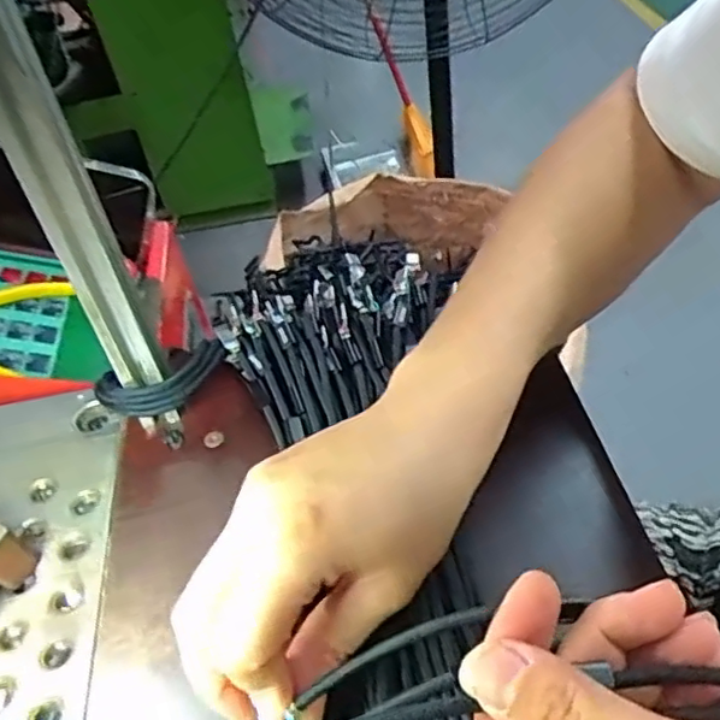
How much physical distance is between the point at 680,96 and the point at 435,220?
1.894 ft

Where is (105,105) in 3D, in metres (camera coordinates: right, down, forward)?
(-0.742, -0.742, 2.080)

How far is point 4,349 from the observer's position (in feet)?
1.579

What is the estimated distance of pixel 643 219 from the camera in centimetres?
32.6

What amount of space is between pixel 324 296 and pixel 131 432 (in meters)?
0.129

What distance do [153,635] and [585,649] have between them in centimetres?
18.1

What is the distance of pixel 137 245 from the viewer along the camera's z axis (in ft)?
1.951

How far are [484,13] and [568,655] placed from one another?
1.133 metres

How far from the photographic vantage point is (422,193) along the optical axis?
2.732 feet

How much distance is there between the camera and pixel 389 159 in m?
2.409

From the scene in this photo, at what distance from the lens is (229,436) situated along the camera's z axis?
360 mm

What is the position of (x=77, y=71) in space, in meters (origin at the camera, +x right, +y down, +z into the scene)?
(-0.816, -0.833, 2.062)

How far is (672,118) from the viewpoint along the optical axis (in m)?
0.301

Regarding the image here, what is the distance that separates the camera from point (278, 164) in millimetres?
2215

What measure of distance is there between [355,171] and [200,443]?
2.221 m

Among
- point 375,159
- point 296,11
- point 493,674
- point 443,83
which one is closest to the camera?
point 493,674

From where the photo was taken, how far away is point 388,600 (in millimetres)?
235

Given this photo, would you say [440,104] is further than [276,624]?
Yes

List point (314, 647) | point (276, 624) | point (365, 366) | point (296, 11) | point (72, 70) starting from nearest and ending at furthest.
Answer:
point (276, 624), point (314, 647), point (365, 366), point (296, 11), point (72, 70)

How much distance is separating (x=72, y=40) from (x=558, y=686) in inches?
97.61

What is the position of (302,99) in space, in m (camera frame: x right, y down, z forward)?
(-0.182, -0.829, 2.270)

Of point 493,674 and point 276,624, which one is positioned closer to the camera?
point 493,674

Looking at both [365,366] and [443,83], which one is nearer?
[365,366]
